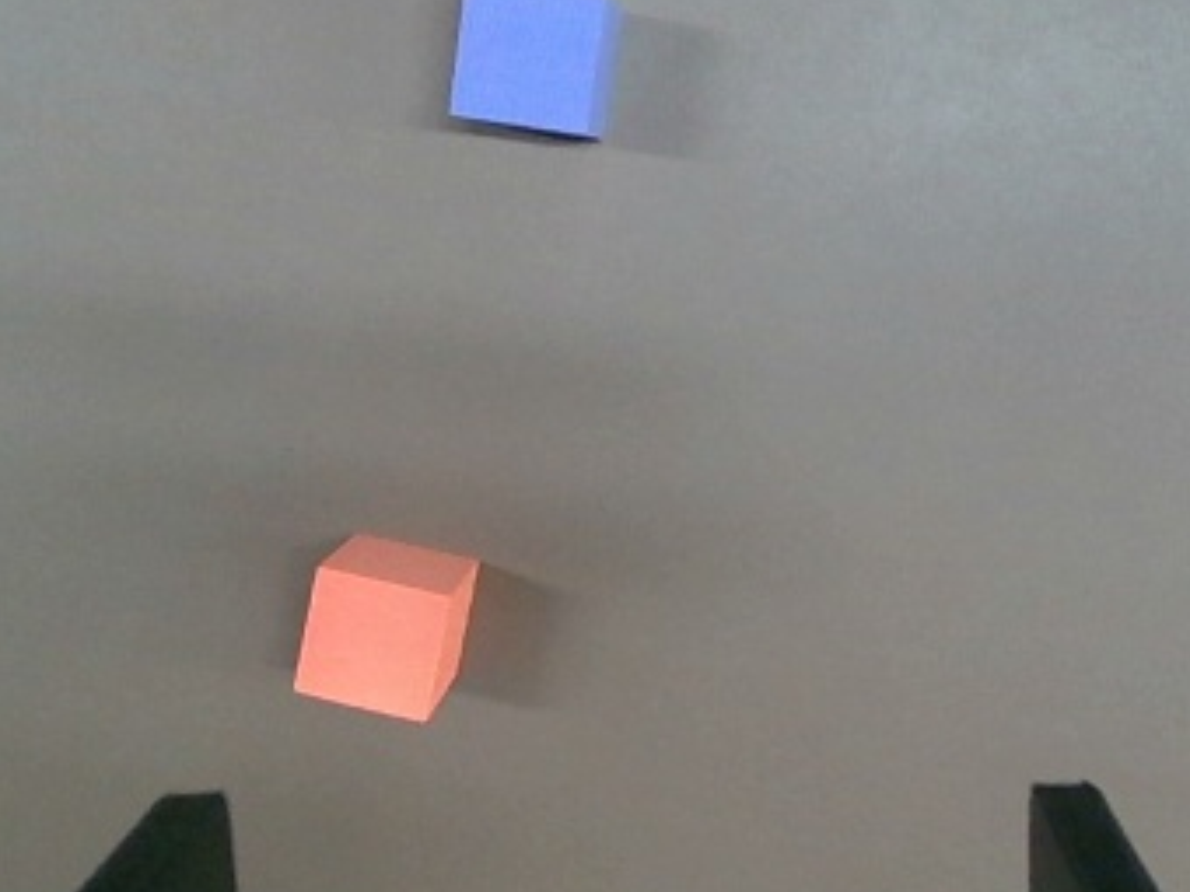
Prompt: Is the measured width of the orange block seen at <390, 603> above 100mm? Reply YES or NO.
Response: NO

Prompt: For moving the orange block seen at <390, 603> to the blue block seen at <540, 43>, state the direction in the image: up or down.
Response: up

